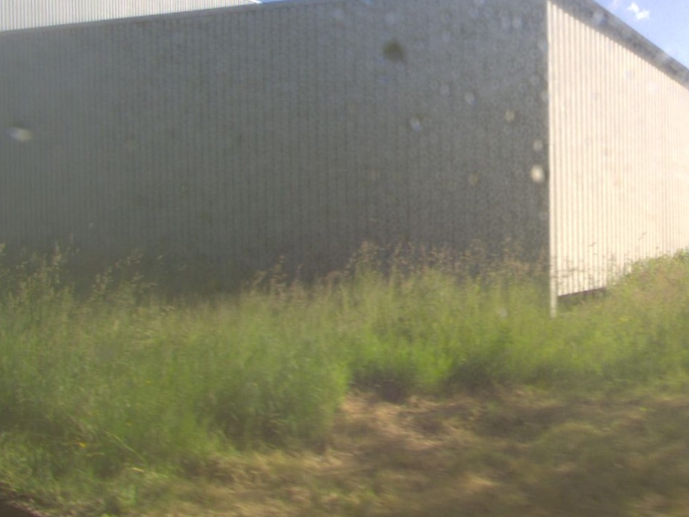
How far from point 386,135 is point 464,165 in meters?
1.37

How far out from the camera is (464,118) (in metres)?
9.74

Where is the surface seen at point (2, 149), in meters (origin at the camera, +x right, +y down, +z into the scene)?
(-7.00, -2.22, 17.10)

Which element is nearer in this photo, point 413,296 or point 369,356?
point 369,356

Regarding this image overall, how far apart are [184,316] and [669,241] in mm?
9043

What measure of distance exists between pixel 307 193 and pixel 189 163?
2.72 metres

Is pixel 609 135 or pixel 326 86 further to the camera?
pixel 326 86

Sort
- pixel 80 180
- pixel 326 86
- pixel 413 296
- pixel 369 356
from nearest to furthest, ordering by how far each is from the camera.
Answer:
pixel 369 356
pixel 413 296
pixel 326 86
pixel 80 180

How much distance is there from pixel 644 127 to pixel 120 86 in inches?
371

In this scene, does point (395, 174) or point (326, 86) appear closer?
point (395, 174)

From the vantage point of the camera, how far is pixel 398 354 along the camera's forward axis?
20.6ft

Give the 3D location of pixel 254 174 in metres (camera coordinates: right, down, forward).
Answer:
(-1.38, -1.29, 12.26)

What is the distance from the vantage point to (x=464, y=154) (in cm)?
977

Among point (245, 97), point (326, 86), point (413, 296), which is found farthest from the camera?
point (245, 97)

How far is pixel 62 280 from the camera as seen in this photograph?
7.85m

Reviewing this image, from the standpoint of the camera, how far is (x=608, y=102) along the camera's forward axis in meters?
10.4

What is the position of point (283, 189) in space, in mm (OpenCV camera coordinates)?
(-906, -1041, 11926)

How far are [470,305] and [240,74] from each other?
6.98 meters

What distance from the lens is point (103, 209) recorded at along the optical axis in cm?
1492

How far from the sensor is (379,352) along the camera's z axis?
6204mm

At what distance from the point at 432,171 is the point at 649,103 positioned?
14.7 ft

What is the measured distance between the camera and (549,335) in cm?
699

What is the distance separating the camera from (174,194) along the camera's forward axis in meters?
13.6
